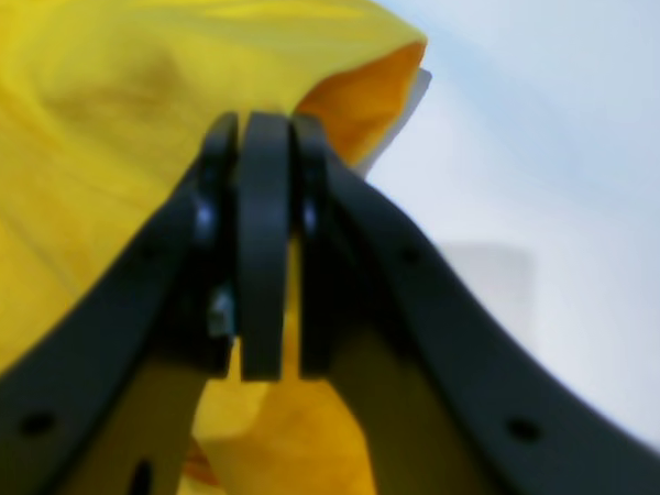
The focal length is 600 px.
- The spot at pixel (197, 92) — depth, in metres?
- That's 0.182m.
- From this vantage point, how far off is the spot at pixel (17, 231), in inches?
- About 7.8in.
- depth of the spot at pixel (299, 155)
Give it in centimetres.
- The spot at pixel (299, 155) sits about 10.0cm away.
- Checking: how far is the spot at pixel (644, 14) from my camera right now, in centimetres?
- That's 18.6cm.
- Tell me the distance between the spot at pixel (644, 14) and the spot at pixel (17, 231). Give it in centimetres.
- Roughly 21.3cm in a straight line.
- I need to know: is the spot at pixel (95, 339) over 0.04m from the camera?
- Yep.
